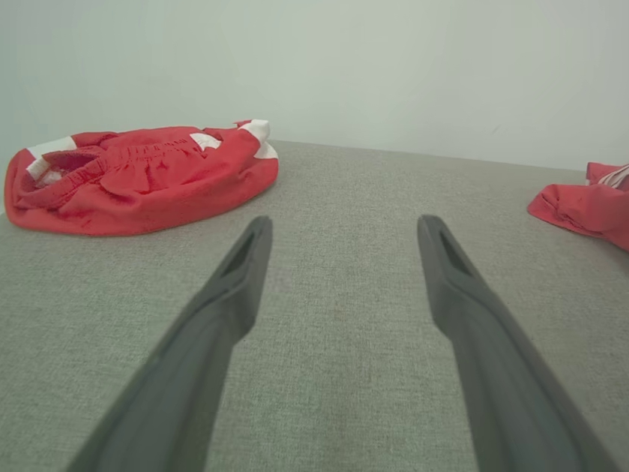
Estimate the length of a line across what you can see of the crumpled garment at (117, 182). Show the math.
True size ≈ 24.3 cm
Endpoints: (4, 192), (277, 170)
Size in the image = √((277 − 4)² + (192 − 170)²) = 274 px
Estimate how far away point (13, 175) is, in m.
0.318
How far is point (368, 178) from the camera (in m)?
0.390
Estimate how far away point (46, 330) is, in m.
0.210
